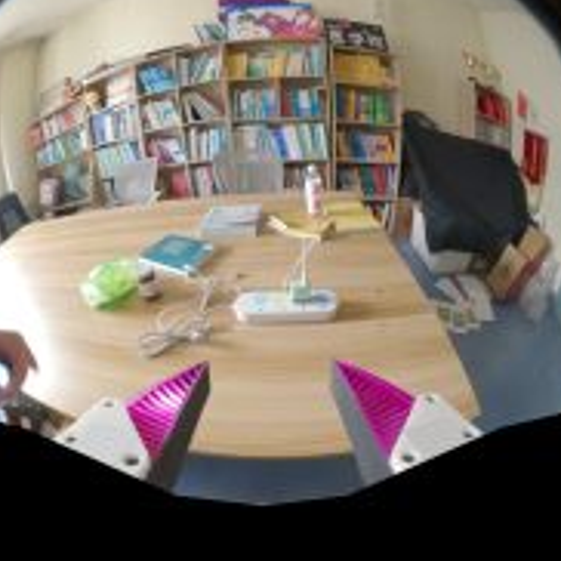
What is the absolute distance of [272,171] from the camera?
1.779 metres

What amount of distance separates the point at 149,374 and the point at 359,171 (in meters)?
2.241

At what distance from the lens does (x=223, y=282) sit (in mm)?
724

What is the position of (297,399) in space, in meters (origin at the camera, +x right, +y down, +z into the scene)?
(0.032, 0.207, 0.437)

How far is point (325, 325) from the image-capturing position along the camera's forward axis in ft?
1.910

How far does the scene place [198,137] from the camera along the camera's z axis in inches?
75.86

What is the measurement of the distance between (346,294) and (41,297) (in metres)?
0.999

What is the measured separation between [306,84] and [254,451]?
235.3 centimetres

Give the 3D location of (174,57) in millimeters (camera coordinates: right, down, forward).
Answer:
(-821, -1771, 1449)

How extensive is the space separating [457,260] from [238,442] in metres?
2.163

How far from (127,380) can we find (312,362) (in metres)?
0.372

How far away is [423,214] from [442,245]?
284mm

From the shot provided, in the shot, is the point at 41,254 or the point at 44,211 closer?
the point at 41,254

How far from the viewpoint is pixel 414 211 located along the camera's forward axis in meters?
2.125

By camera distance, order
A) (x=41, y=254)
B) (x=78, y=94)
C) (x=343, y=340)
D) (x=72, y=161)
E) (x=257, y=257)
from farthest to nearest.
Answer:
(x=72, y=161), (x=78, y=94), (x=41, y=254), (x=257, y=257), (x=343, y=340)

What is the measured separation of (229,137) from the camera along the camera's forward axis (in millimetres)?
1929

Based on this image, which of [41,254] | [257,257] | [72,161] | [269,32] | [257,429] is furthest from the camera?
[72,161]

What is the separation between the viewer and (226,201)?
1.256 m

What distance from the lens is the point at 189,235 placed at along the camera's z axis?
967mm

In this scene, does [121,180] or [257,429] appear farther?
[121,180]

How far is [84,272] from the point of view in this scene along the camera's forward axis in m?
0.780

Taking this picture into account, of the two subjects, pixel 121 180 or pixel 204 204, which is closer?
pixel 204 204

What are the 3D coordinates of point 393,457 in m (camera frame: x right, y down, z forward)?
(0.038, 0.059, 0.067)
